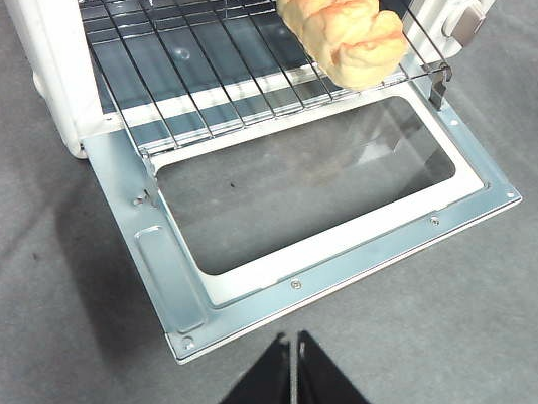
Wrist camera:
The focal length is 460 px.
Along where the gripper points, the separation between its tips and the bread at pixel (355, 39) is 21.0 centimetres.
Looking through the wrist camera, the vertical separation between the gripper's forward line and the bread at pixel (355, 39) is 8.7 centimetres up.
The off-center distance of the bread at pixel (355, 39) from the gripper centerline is 3.9 centimetres right.
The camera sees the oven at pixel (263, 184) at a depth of 36.7 centimetres.
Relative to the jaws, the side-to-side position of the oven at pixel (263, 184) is 2.5 centimetres left.
